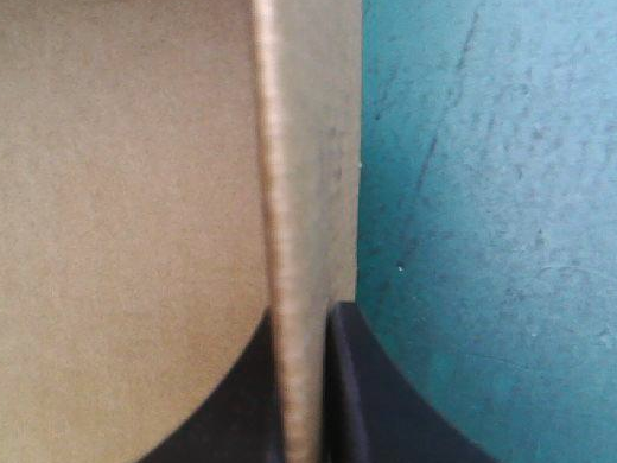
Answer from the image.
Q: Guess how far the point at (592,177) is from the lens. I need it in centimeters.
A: roughly 21.2 centimeters
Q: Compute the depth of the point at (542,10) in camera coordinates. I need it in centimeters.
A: roughly 23.0 centimeters
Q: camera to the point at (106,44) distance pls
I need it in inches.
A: roughly 7.0 inches
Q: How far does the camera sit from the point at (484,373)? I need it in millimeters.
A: roughly 210 millimeters
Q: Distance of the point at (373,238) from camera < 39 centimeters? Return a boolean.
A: true
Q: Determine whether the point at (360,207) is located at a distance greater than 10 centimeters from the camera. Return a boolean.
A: true
